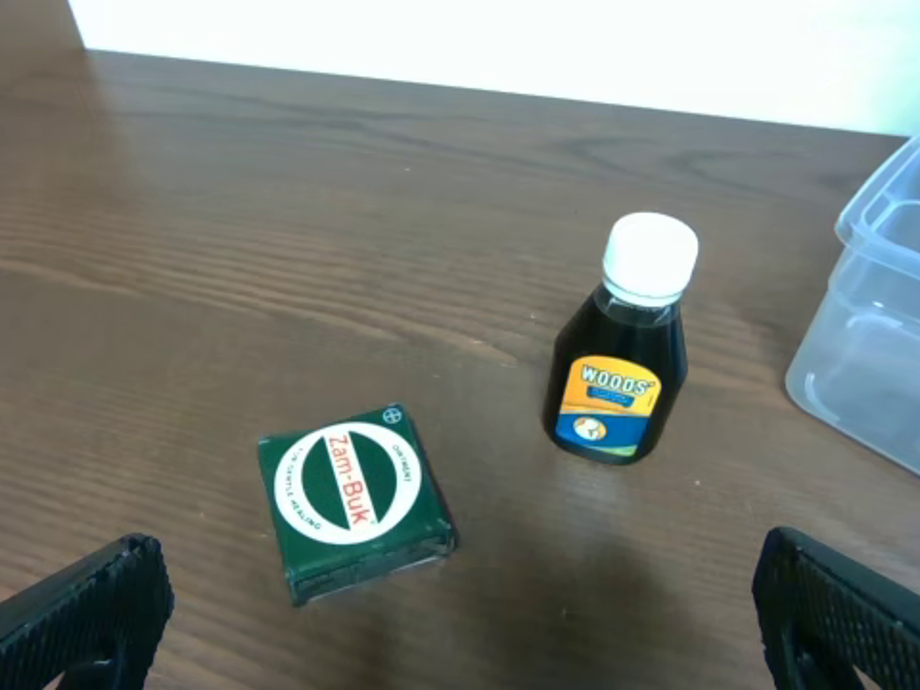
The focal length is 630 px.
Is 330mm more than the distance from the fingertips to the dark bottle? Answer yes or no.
Yes.
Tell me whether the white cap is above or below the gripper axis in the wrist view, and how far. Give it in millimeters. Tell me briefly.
Roughly 11mm up.
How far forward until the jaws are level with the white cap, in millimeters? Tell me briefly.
Something like 139mm.
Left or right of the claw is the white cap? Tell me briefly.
The answer is right.
